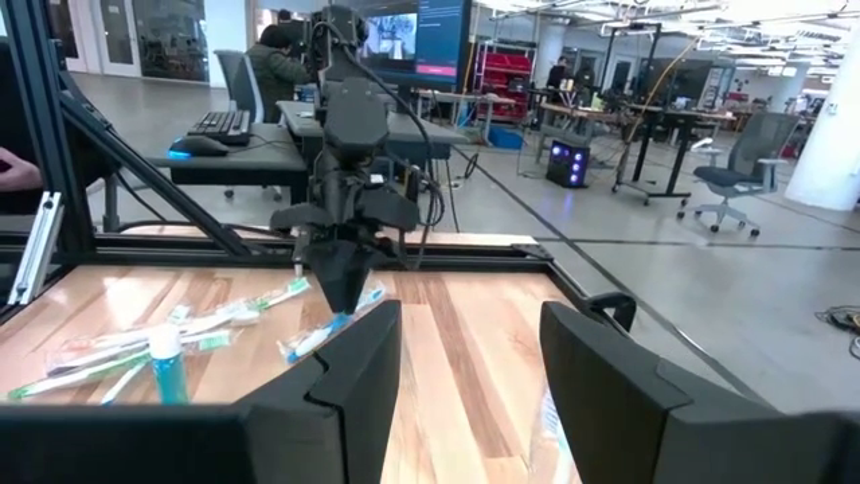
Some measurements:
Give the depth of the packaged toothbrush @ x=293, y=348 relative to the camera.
Roughly 503 mm.

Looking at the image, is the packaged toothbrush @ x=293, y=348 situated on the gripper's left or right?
left

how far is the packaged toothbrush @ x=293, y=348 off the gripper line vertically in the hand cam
You need 234 mm down.

